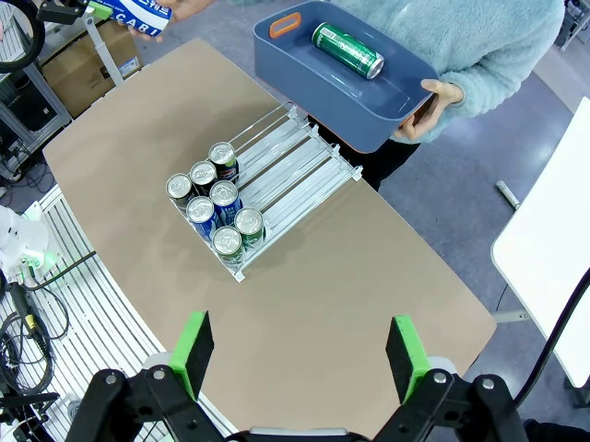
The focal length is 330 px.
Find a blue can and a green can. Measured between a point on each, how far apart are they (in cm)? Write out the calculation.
Blue can: pixel (226, 200), depth ~ 59.3 cm
Green can: pixel (228, 246), depth ~ 57.0 cm
Offset across the image ~ 8.3 cm
Depth offset = 59.3 - 57.0 = 2.3 cm
Straight-line distance = sqrt(offset across the image**2 + depth offset**2) = sqrt(8.3**2 + 2.3**2) = 8.6 cm
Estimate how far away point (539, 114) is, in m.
2.081
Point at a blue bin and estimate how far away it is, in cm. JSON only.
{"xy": [361, 110], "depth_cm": 44.8}
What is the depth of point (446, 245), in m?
1.715
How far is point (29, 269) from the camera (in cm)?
73.7
